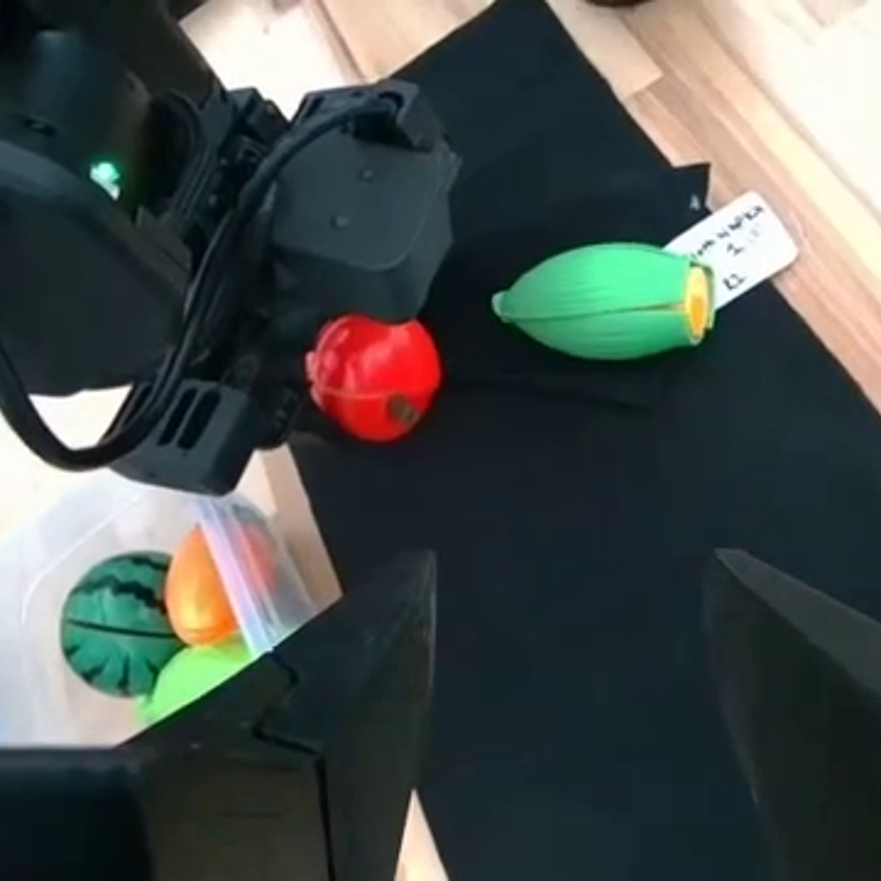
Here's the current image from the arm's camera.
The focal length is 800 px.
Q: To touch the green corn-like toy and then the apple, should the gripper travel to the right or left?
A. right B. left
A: B
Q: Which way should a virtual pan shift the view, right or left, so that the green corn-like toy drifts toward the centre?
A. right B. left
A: A
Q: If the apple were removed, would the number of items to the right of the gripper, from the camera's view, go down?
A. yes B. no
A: B
